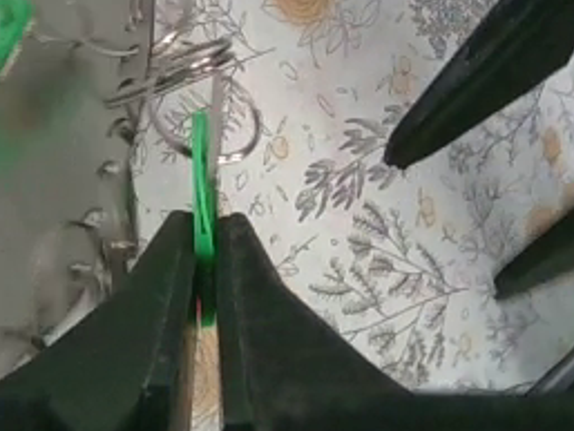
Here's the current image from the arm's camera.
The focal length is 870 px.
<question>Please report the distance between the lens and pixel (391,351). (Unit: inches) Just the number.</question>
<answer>15.7</answer>
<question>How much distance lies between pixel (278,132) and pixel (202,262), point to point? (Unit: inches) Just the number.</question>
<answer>9.0</answer>
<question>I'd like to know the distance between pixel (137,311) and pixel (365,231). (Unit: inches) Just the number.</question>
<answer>11.6</answer>
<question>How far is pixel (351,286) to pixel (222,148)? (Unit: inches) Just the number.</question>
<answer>3.6</answer>
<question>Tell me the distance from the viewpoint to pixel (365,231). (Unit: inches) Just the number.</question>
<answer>15.4</answer>
